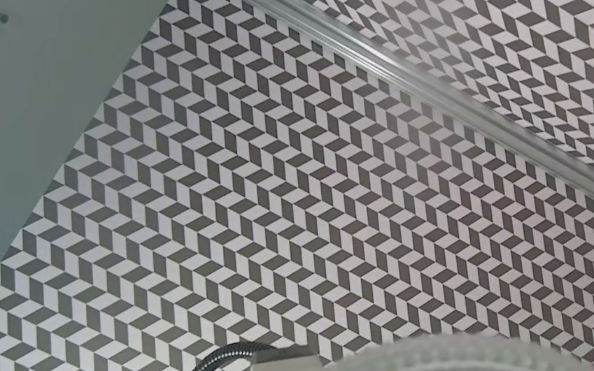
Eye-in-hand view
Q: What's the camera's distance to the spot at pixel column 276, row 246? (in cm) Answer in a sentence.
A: The depth of the spot at pixel column 276, row 246 is 72.0 cm.
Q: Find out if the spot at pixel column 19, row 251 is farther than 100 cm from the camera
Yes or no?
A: no
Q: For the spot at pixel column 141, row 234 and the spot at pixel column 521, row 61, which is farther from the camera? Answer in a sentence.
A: Of the spot at pixel column 141, row 234 and the spot at pixel column 521, row 61, the more distant from the viewpoint is the spot at pixel column 141, row 234.
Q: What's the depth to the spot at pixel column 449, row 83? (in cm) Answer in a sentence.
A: From the look of it, the spot at pixel column 449, row 83 is 75.3 cm from the camera.
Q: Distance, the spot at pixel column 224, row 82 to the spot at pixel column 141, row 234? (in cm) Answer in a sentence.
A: Between the spot at pixel column 224, row 82 and the spot at pixel column 141, row 234, the distance is 24.4 cm.
